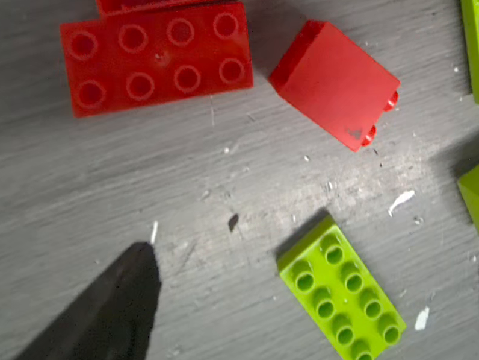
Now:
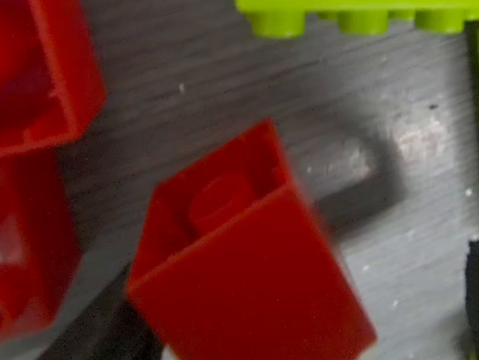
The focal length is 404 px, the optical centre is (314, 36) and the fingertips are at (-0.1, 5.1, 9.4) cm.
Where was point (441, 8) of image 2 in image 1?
out of view
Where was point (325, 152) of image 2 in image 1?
[375, 34]
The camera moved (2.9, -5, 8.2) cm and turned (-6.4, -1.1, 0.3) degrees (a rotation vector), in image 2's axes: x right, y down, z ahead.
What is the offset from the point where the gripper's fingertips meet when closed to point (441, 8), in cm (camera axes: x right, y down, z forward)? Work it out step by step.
Match in image 1: out of view, so can't triangulate
Depth by eye ≈ 7.5 cm
Right of the camera = (x - centre x) · depth / focal length = (441 - 314) · 7.5 / 404 = 2.4 cm
Down from the camera = (y - centre y) · depth / focal length = (8 - 36) · 7.5 / 404 = -0.5 cm
Offset = (right, down, depth) - fingertips = (2.4, -0.5, 7.5) - (-0.1, 5.1, 9.4) = (2.5, -5.6, -1.9) cm
Between the fingers? no
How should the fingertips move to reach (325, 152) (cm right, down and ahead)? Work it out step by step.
Match in image 1: (375, 34)
Lens distortion: small
Corrected for the turn = (375, 34) rotated by (6.4, 1.1, -0.3) degrees = (383, -12)
Shift in y = -12 - 152 = -164 px
Pixels from centre = -12 - 36 = -48 px
Depth = (focal length · move down - pixels from centre · move ahead) / shift = (404 · (-5) - (-48) · 8.2) / (-164) = (-2020 - (-393.6)) / (-164) = -1626.4 / (-164) = 9.9 cm
Right of the camera ≈ 0.3 cm
Down from the camera ≈ 2.7 cm
Offset = (right, down, depth) - fingertips = (0.3, 2.7, 9.9) - (-0.1, 5.1, 9.4) = (0.4, -2.4, 0.5) cm
Between the fingers? no
